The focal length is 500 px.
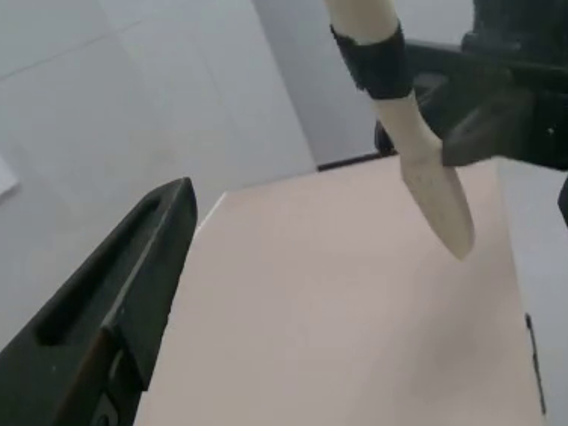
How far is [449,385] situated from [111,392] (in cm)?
49.6

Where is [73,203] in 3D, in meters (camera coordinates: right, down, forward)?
(-0.315, -0.015, 0.787)

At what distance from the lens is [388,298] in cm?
68.3

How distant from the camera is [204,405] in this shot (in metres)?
0.634

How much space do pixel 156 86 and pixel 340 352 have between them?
0.684 m

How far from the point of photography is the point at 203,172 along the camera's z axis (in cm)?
114.7

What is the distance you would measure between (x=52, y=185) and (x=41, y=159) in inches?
1.53

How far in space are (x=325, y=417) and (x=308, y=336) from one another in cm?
14.9

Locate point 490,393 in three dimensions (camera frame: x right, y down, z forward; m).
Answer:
(0.212, 0.186, 0.482)

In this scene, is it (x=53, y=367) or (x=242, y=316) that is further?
(x=242, y=316)

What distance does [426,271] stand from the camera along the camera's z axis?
708mm

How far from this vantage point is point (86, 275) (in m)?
0.095

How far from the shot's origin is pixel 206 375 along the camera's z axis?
691 mm

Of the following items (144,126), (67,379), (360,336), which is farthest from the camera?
(144,126)

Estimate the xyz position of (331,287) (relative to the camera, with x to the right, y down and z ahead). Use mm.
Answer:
(75, 115, 756)

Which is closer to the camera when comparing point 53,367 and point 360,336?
point 53,367

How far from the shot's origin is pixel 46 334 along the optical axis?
0.086m

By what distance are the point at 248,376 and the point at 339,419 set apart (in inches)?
6.36

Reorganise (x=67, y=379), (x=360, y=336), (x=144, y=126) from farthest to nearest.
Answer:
(x=144, y=126) → (x=360, y=336) → (x=67, y=379)

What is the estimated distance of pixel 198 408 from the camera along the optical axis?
633 millimetres

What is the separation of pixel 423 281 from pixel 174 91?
0.693 meters

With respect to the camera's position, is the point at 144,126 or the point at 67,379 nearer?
the point at 67,379

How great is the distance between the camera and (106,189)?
2.818 feet
